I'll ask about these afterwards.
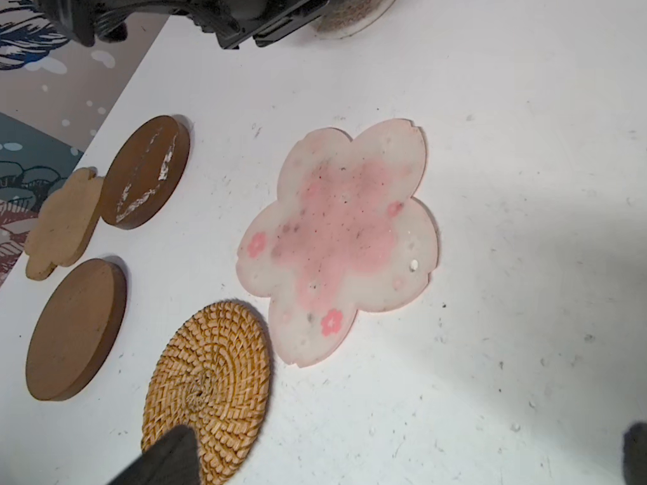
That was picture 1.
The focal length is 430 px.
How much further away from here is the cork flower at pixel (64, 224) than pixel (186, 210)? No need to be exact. 112 millimeters
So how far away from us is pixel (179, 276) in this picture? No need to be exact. 367 millimeters
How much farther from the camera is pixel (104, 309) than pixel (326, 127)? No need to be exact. 72 millimeters
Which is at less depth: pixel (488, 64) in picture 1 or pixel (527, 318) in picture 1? Pixel (527, 318) in picture 1
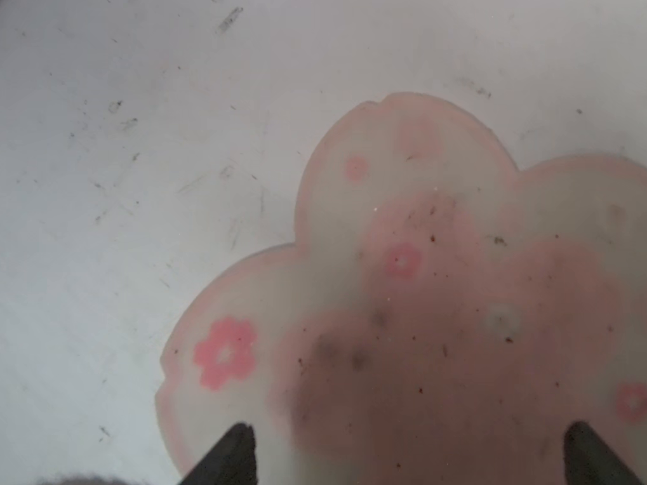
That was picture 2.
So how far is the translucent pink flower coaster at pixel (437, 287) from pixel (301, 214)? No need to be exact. 46 millimeters
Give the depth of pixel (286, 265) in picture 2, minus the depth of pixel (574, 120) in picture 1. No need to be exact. -68 millimeters
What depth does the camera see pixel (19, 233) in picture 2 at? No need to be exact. 153 millimeters
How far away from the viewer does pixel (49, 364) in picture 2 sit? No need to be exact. 145 millimeters
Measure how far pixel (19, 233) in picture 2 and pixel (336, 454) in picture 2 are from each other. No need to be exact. 115 millimeters
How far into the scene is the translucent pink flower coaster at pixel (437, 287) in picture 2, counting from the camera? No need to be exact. 122 millimeters
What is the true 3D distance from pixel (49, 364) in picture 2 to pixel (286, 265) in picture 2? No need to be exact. 71 millimeters
